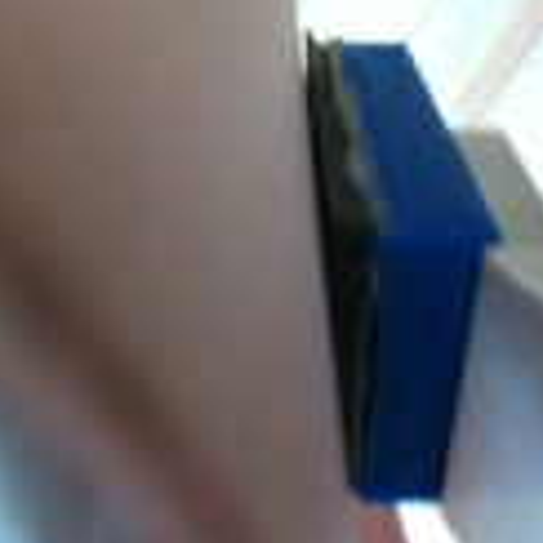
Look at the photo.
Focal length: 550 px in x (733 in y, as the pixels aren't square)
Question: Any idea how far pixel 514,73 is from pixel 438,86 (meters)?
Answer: 0.052 metres

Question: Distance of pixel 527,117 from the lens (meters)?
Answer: 0.392 metres

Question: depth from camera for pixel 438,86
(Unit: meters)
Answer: 0.382 metres

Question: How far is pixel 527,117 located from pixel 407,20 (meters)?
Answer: 0.104 metres

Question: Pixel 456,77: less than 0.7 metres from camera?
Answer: Yes

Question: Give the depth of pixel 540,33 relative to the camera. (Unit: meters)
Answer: 0.373 metres

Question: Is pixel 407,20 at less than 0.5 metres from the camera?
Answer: Yes

